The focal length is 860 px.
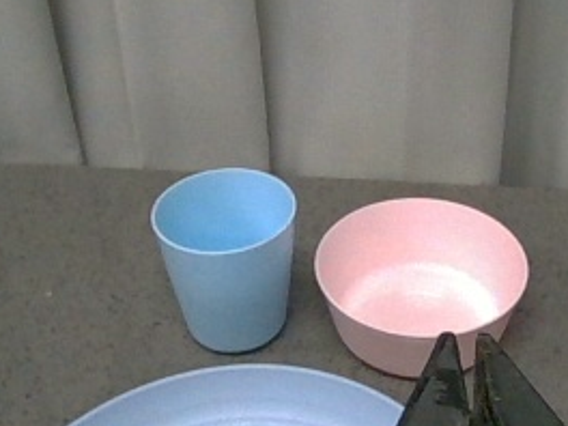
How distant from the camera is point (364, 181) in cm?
62.8

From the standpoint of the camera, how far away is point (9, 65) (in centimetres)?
60.6

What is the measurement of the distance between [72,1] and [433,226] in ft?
0.96

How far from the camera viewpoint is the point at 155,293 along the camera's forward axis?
0.54 meters

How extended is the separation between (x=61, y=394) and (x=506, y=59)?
1.157 feet

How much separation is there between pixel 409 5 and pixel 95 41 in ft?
0.73

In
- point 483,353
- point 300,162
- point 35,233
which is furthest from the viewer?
point 300,162

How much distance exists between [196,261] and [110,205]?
0.655 ft

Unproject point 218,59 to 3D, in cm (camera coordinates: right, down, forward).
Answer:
(-4.4, -10.5, 58.6)

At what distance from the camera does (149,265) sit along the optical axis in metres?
0.56

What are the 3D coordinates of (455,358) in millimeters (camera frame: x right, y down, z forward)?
(19, 16, 92)

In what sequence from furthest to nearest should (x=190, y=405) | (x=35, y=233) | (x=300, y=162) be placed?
1. (x=300, y=162)
2. (x=35, y=233)
3. (x=190, y=405)

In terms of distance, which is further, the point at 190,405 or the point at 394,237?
the point at 394,237

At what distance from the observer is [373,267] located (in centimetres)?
52.6

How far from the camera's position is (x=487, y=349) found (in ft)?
0.30

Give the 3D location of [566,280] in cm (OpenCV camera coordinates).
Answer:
(17.7, 4.3, 52.5)

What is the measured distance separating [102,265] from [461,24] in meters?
0.28

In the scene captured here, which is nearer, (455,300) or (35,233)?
(455,300)

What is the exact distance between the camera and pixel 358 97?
59.6cm

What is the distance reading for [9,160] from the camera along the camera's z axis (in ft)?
2.19

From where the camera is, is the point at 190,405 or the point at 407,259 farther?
the point at 407,259

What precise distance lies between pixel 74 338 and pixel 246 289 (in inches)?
4.81

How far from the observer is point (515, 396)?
0.08 metres
